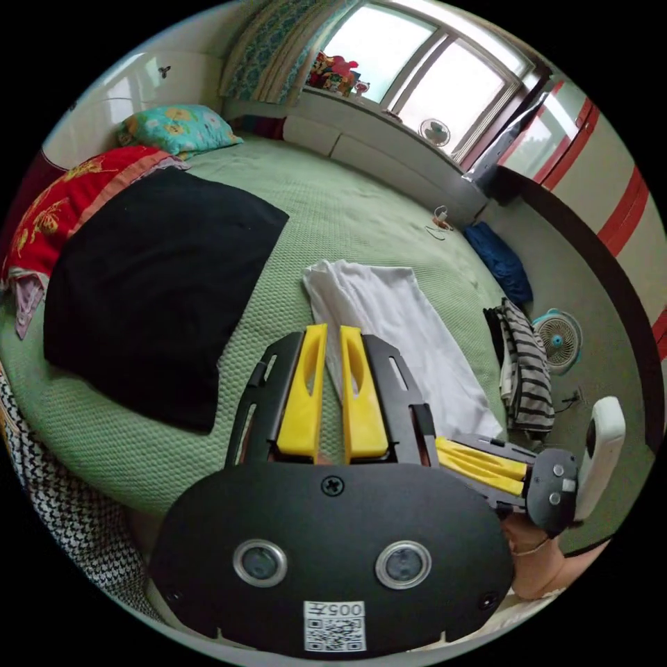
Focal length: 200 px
farther from camera: the point at (456, 317) than the point at (192, 237)? Answer yes or no.
yes
farther from camera: the point at (301, 310) than the point at (454, 217)? Answer yes or no.
no
farther from camera: the point at (470, 301) than the point at (175, 259)? Answer yes or no.
yes
From the camera's point of view, is the point at (249, 230) more than 10 centimeters away? Answer yes or no.
yes
